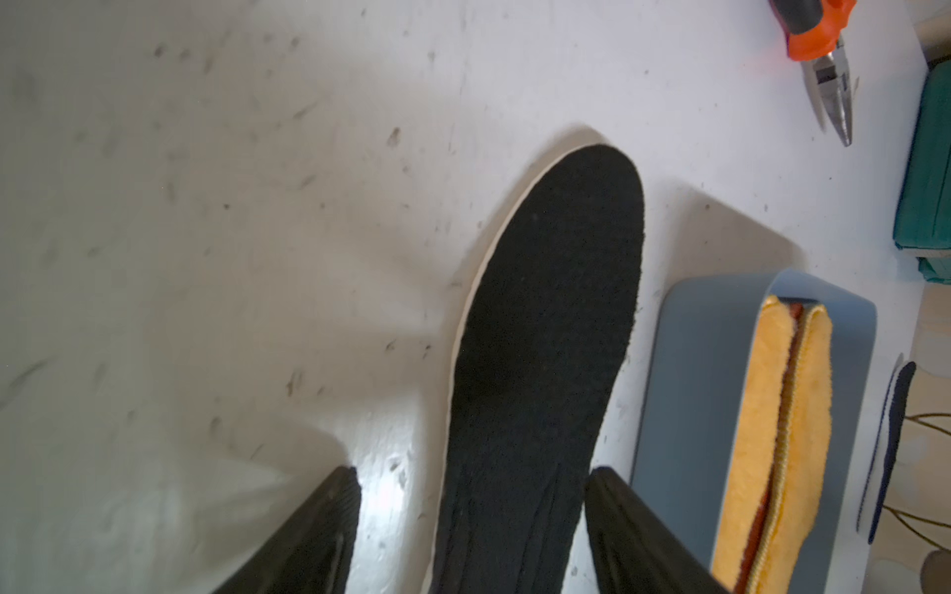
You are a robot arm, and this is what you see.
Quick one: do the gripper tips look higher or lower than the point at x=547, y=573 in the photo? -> higher
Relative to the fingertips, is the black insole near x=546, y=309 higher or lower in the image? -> higher
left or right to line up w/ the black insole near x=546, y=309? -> right
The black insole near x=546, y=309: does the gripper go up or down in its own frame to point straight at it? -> up
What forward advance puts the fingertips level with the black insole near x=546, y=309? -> 4.5 cm
